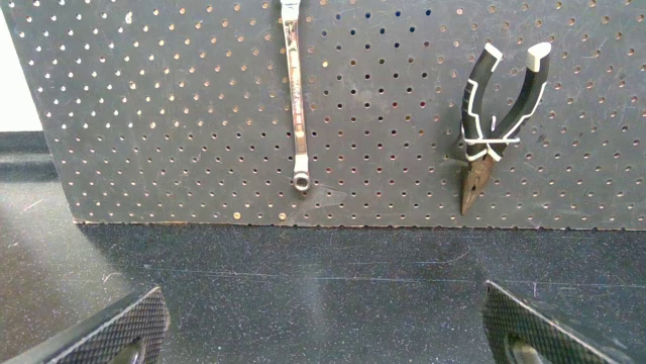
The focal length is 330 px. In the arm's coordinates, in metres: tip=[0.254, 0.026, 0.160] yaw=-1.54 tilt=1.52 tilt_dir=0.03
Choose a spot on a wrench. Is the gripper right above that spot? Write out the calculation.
Wrench: at (294, 96)
Spot straight below the gripper: below the image
Error right in the image: about -0.037 m
Error up in the image: about 0.242 m
Image right, in the arm's axes = (cos(yaw), sin(yaw)) = (cos(-1.54), sin(-1.54)) = (0.031, -1.000)
Image up, in the arm's axes = (-sin(yaw), cos(yaw)) = (1.000, 0.031)
Move = error right * image right + error up * image up = -0.037 * (0.031, -1.000) + 0.242 * (1.000, 0.031) = (0.241, 0.045) m
New position = tip + move = (0.254, 0.026) + (0.241, 0.045) = (0.495, 0.071) m
Length of the move = sqrt(0.241^2 + 0.045^2) = 0.245 m
Lined up (within 0.02 m)? 0.245 >= 0.02, so no
